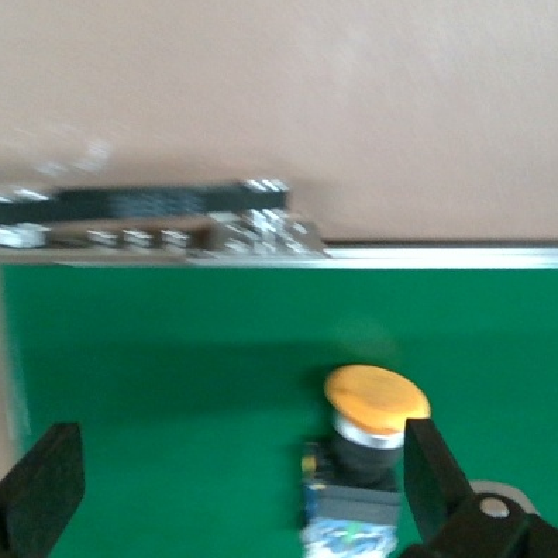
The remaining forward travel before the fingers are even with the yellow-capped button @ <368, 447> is 5.4 cm.
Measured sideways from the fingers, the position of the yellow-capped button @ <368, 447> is 4.6 cm right.
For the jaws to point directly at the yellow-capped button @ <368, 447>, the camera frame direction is down.
